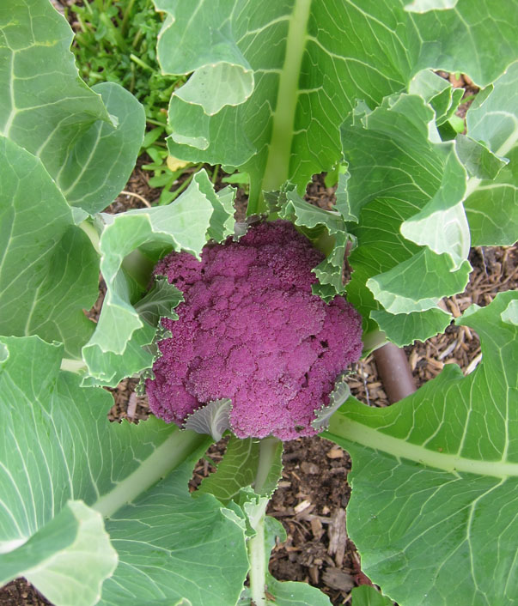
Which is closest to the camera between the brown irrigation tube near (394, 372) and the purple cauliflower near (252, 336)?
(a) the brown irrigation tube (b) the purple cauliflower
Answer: (b)
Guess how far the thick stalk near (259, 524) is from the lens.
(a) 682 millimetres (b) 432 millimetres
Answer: (a)
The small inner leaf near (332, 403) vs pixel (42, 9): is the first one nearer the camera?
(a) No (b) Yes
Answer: (a)
